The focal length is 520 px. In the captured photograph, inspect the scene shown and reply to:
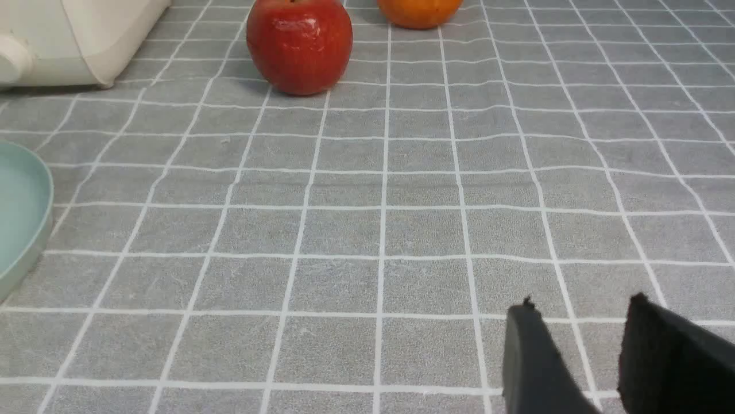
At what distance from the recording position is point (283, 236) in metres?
0.301

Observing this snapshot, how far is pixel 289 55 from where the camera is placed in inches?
14.70

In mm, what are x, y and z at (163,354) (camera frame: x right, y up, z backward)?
(-100, -65, -245)

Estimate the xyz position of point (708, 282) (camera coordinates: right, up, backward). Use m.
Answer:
(0.171, -0.034, -0.270)

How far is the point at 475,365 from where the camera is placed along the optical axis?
23.8cm

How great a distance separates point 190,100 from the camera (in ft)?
1.344

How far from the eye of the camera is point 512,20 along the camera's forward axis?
1.676 ft

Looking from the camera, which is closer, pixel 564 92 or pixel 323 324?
pixel 323 324

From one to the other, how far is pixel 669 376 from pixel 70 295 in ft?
0.911

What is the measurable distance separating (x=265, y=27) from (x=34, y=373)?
10.03 inches

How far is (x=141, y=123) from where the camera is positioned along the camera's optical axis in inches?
15.36

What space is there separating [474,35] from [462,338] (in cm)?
33.4

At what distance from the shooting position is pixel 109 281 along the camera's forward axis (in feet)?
0.913

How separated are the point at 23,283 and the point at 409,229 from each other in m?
0.210

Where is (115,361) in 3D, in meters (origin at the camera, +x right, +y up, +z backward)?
(-0.122, -0.067, -0.243)

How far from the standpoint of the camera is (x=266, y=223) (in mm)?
309

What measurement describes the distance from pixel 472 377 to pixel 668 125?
25.9cm

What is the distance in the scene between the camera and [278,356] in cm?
24.3

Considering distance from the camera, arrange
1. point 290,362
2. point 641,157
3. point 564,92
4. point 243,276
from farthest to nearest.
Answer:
point 564,92 → point 641,157 → point 243,276 → point 290,362

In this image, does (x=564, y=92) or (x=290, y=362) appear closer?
(x=290, y=362)

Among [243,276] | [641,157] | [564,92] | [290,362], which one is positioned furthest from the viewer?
[564,92]

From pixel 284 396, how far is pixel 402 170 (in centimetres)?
16.9

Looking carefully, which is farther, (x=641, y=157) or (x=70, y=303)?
(x=641, y=157)
